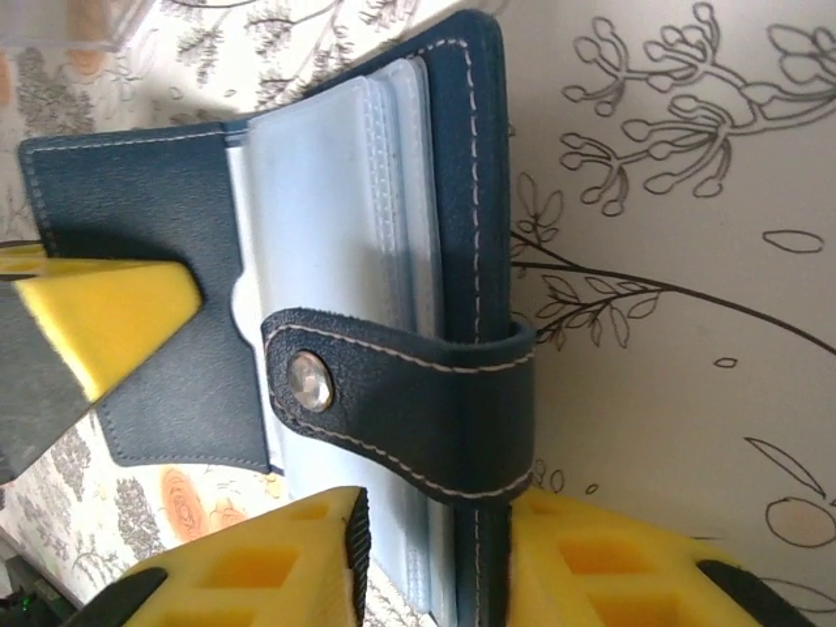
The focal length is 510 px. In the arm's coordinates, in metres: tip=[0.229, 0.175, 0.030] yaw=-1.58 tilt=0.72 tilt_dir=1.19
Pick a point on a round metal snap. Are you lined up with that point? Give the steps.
Round metal snap: pixel (308, 379)
Spot straight below the gripper: (428, 507)
Error right in the image ≈ -0.012 m
Error up in the image ≈ 0.027 m
Image right, in the arm's axes = (cos(yaw), sin(yaw)) = (cos(-1.58), sin(-1.58)) = (-0.009, -1.000)
Image up, in the arm's axes = (-sin(yaw), cos(yaw)) = (1.000, -0.009)
Move = error right × image right + error up × image up = -0.012 × (-0.009, -1.000) + 0.027 × (1.000, -0.009) = (0.027, 0.012) m
Goal = tip + move = (0.229, 0.175) + (0.027, 0.012) = (0.256, 0.187) m
Length of the move = √(0.027² + 0.012²) = 0.030 m
Lined up (within 0.02 m)? 0.030 ≥ 0.02, so no
